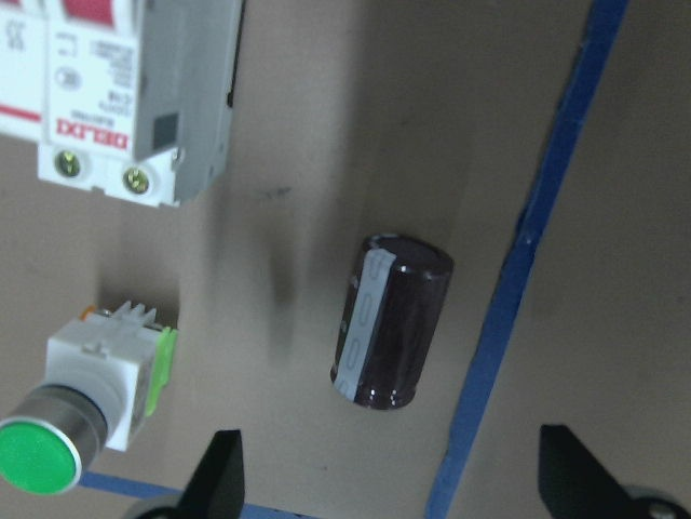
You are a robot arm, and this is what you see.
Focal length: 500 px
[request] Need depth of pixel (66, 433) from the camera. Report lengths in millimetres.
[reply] That's 139 millimeters.
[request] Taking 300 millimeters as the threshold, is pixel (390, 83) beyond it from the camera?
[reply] no
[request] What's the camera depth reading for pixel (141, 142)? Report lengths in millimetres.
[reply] Approximately 103 millimeters.
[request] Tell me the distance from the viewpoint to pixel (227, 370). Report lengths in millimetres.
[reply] 197 millimeters from the camera.
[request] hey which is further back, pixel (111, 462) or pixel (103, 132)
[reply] Pixel (111, 462) is the more distant one.
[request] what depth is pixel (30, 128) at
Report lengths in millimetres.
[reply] Looks like 100 millimeters.
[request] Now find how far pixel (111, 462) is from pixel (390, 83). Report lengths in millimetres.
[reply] roughly 196 millimeters
